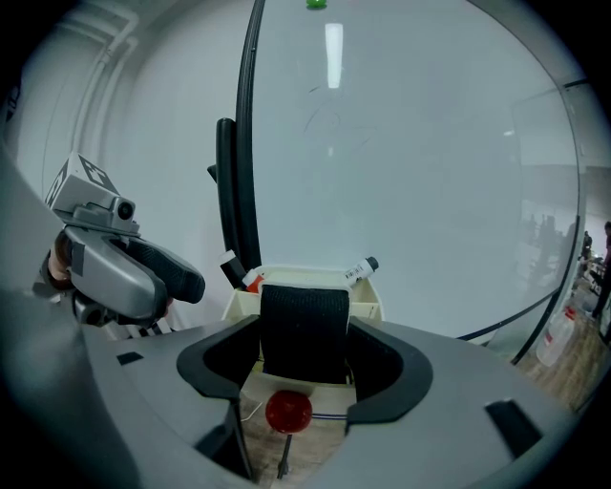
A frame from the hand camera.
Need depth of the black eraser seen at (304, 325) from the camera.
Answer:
It's roughly 84 mm from the lens.
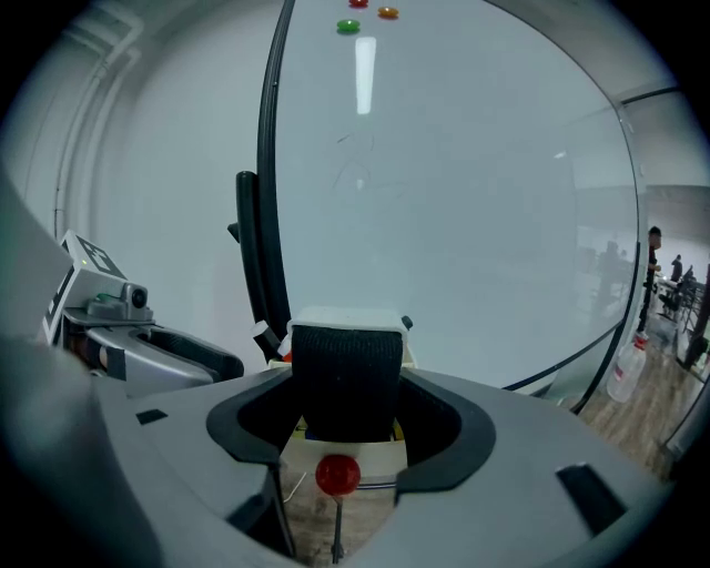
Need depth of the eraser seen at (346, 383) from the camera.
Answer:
It's roughly 82 mm from the lens.
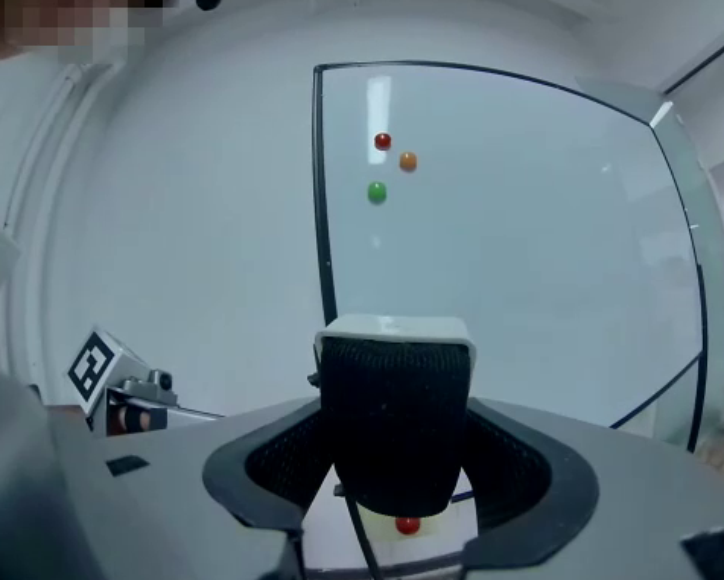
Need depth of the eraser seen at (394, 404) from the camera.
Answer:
It's roughly 80 mm from the lens.
